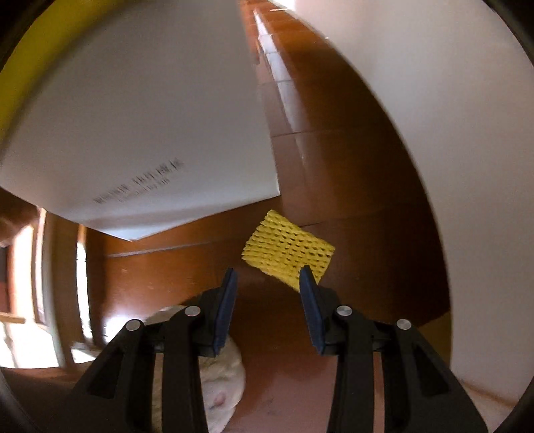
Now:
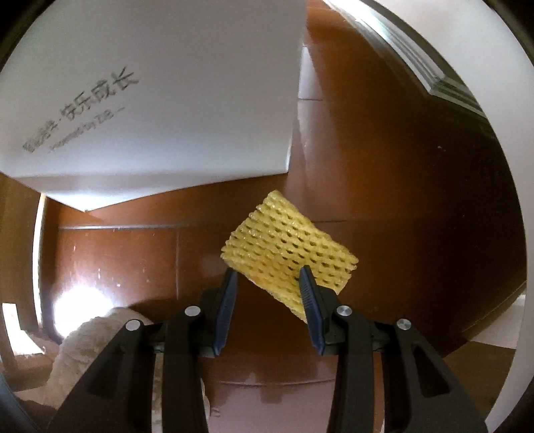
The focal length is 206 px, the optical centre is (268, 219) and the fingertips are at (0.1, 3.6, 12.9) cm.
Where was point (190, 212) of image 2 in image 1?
[215, 232]
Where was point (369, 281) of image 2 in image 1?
[345, 261]
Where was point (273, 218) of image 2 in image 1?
[272, 228]
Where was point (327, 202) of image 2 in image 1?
[310, 210]
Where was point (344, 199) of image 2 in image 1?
[323, 205]
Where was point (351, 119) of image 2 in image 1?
[328, 143]
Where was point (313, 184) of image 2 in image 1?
[299, 199]
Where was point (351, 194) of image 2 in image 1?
[328, 201]
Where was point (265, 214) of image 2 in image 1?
[267, 226]
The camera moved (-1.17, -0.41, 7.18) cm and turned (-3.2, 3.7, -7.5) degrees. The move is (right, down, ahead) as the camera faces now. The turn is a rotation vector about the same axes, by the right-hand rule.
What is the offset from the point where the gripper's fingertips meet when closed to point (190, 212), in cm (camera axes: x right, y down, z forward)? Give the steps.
Match in image 1: (215, 232)
Lens distortion: too large to triangulate
Depth: about 16.3 cm
Right of the camera: about -6.4 cm
Down from the camera: about -0.6 cm
Offset = (right, down, depth) - fingertips = (-6.4, -0.6, 16.3) - (0.1, 3.6, 12.9) = (-6.5, -4.2, 3.4) cm
Is that point where the fingertips would close? no
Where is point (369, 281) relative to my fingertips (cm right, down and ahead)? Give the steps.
Match in image 1: (345, 261)
Lens distortion: too large to triangulate
Depth: about 14.2 cm
Right of the camera: about 8.0 cm
Down from the camera: about 4.9 cm
Offset = (right, down, depth) - fingertips = (8.0, 4.9, 14.2) - (0.1, 3.6, 12.9) = (7.9, 1.3, 1.3) cm
Is that point where the fingertips would close? no
